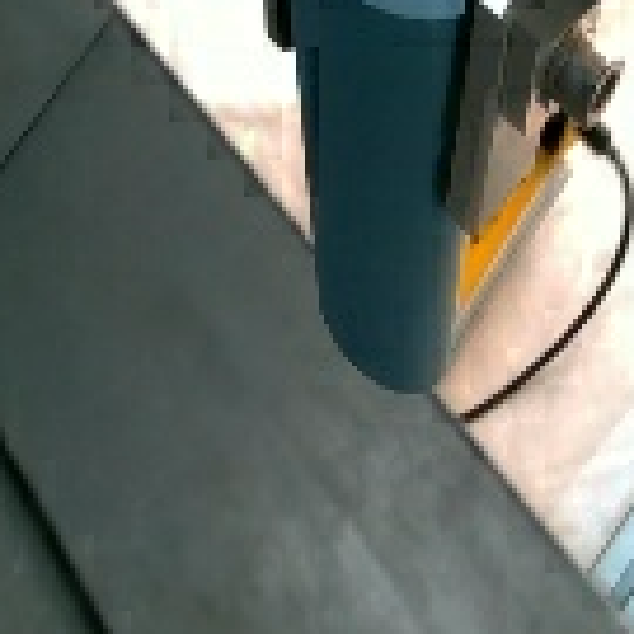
Question: What's the camera depth reading for the surface at column 429, row 129?
Answer: Somewhere near 12 cm.

Question: Which lies at the greater depth: the surface at column 251, row 143 or the surface at column 274, row 260?
Answer: The surface at column 251, row 143, I'd say.

Question: Of the surface at column 58, row 82 and the surface at column 392, row 284, which lies nearer to the camera?
Answer: The surface at column 392, row 284 is nearer.

